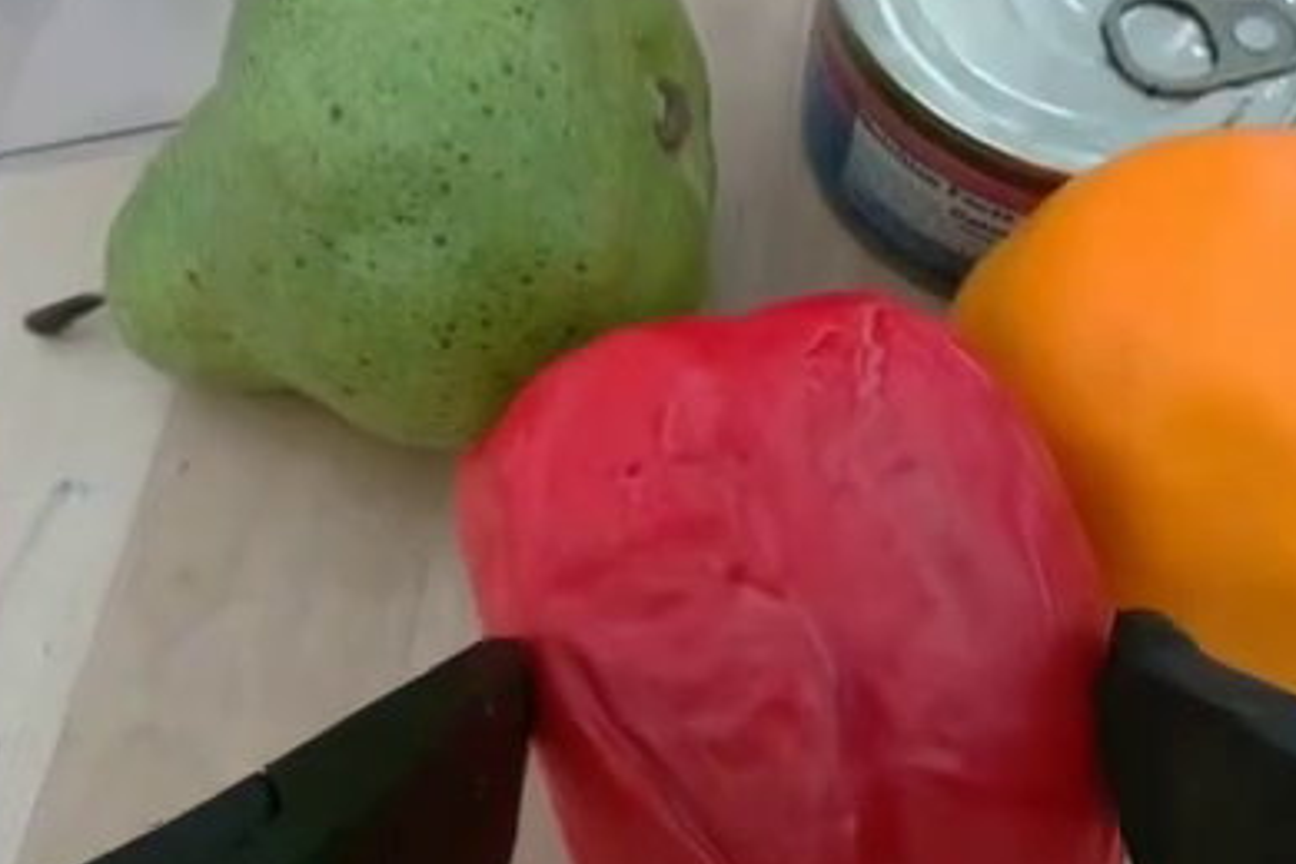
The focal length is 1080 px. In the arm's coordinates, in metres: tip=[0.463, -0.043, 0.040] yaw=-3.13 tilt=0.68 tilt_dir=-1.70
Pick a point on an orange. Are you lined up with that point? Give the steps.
Orange: pixel (1261, 403)
Where the gripper would land if lowered vertically: (802, 667)
Offset right in the image ≈ 0.044 m
Offset up in the image ≈ 0.023 m
Image right, in the arm's axes = (cos(yaw), sin(yaw)) = (cos(-3.13), sin(-3.13)) = (-1.000, -0.012)
Image up, in the arm's axes = (-sin(yaw), cos(yaw)) = (0.012, -1.000)
Move = offset right × image right + offset up × image up = 0.044 × (-1.000, -0.012) + 0.023 × (0.012, -1.000) = (-0.044, -0.024) m
Goal = tip + move = (0.463, -0.043) + (-0.044, -0.024) = (0.419, -0.067) m
Distance to move = √((-0.044)² + (-0.024)²) = 0.050 m
Lined up (within 0.02 m)? 0.050 ≥ 0.02, so no
